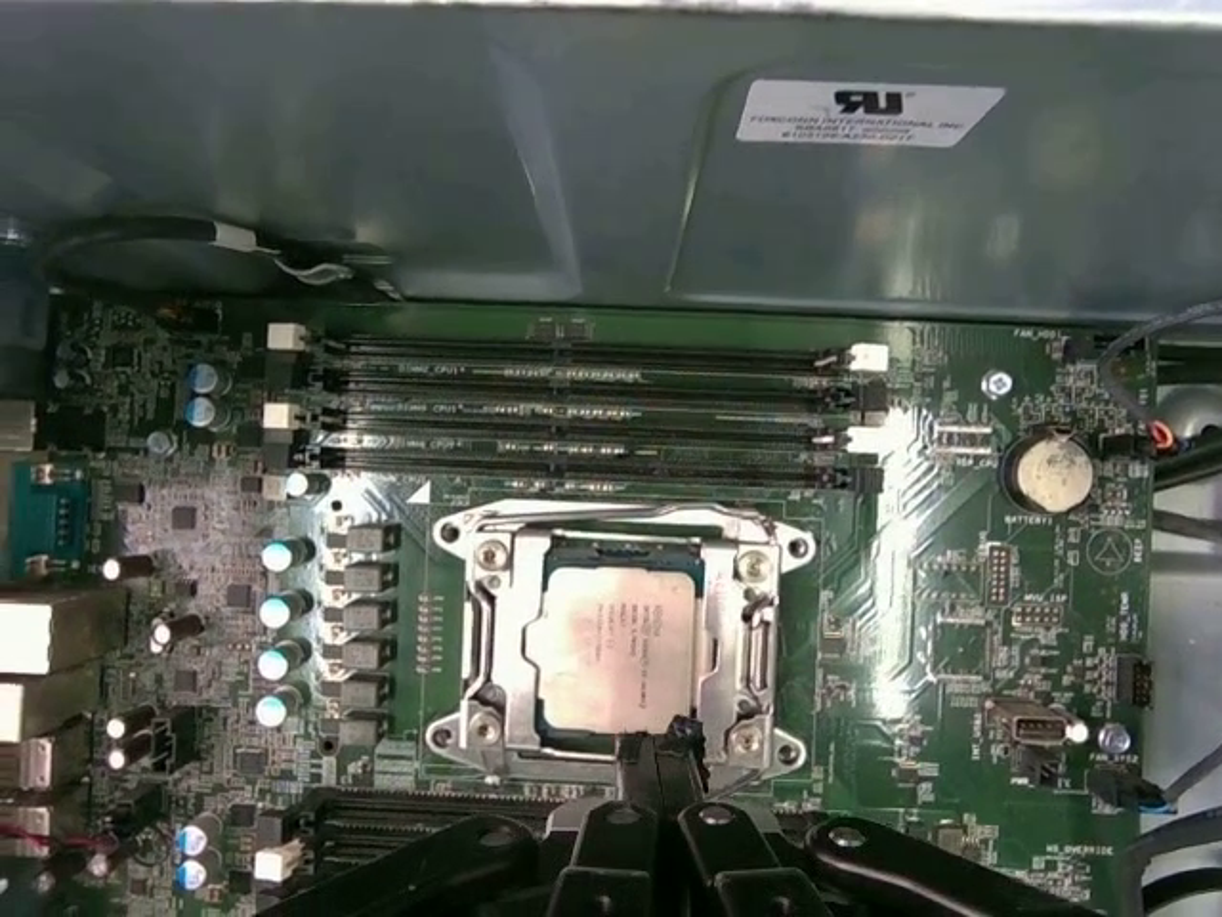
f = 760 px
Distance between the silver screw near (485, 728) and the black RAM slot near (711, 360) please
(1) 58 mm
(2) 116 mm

(2) 116 mm

